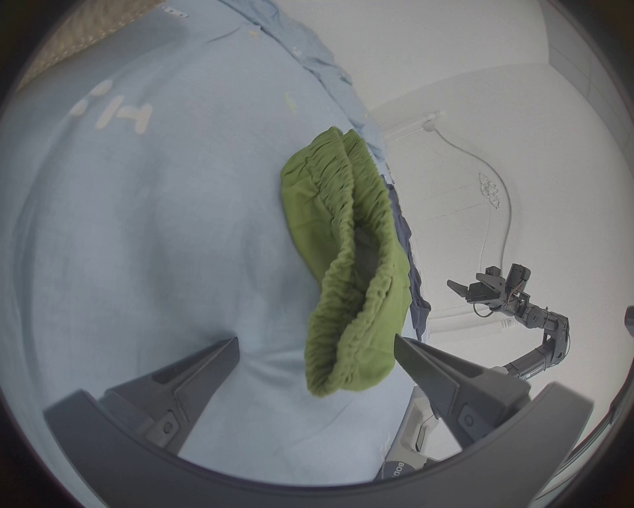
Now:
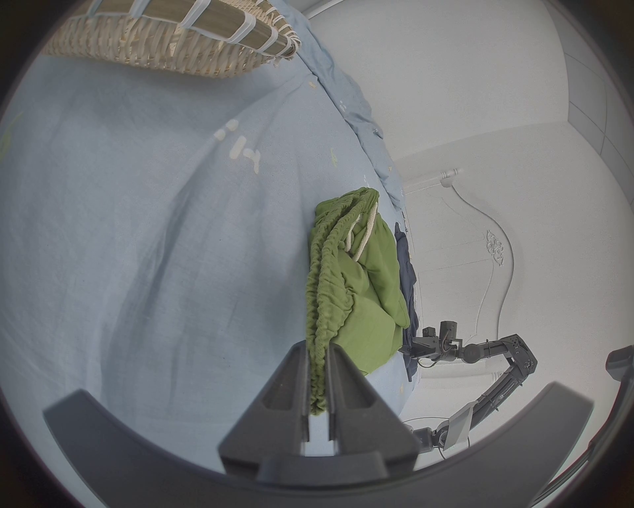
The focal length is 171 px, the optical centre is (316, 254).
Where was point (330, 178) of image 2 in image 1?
[285, 124]
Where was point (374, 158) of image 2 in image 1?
[346, 106]
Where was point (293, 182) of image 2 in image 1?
[216, 132]
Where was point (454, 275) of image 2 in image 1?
[450, 223]
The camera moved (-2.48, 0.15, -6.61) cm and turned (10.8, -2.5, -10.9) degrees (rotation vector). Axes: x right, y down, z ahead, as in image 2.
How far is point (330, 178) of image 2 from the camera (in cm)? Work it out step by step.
Match in image 1: (285, 124)
Lens distortion: too large to triangulate
Estimated depth ≈ 26.2 cm
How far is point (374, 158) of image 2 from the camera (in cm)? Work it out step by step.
Match in image 1: (346, 106)
Lens distortion: too large to triangulate
Estimated depth ≈ 62.4 cm
